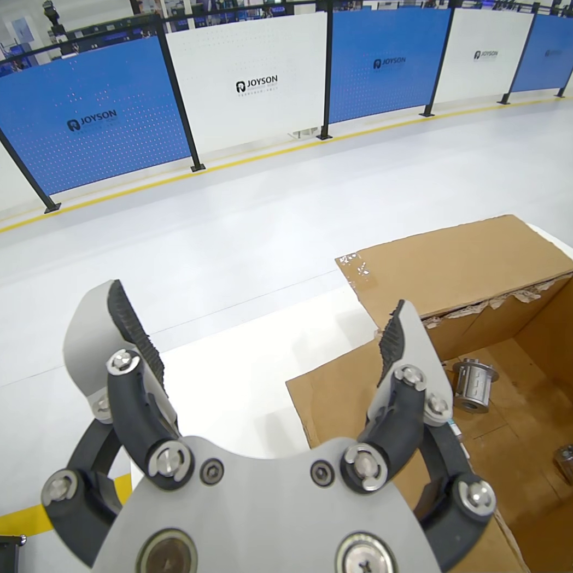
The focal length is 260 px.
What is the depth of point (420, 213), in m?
1.82
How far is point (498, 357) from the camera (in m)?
0.41
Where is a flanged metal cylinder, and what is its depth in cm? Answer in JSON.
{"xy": [474, 386], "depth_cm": 34.5}
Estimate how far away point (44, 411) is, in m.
1.16
